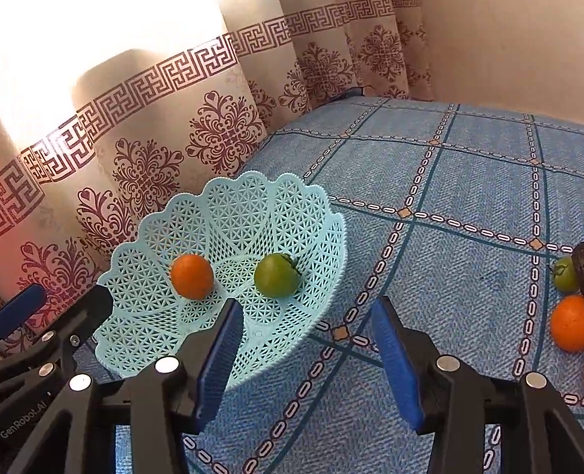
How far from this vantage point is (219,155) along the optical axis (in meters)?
0.44

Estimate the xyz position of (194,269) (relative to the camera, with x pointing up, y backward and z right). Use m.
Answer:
(-0.027, -0.246, -0.080)

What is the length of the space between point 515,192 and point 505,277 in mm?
105

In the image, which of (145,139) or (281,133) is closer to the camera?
(145,139)

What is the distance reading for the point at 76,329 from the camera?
112mm

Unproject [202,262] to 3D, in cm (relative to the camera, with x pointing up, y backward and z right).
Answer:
(-2.1, -25.2, -7.5)

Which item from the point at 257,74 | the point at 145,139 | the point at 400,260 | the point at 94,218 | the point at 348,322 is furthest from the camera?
the point at 257,74

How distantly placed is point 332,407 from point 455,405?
0.13m

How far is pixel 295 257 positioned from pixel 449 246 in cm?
12.9

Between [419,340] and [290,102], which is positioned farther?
[290,102]

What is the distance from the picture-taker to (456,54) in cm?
79.5

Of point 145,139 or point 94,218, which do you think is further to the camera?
point 145,139

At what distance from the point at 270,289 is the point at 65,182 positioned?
0.23 meters

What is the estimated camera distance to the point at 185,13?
12.51 inches

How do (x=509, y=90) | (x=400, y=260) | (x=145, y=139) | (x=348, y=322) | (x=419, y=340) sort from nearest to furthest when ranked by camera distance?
(x=419, y=340) < (x=348, y=322) < (x=400, y=260) < (x=145, y=139) < (x=509, y=90)

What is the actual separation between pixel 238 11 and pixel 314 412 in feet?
1.72

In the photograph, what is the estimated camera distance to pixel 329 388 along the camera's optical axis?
7.17 inches

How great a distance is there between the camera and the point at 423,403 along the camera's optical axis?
0.06m

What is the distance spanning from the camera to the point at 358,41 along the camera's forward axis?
2.058 ft

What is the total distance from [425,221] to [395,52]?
0.57m

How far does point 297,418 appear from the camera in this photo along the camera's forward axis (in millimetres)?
174

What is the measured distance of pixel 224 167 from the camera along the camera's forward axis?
452mm

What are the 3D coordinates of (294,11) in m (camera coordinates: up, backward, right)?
(0.424, -0.476, -0.001)
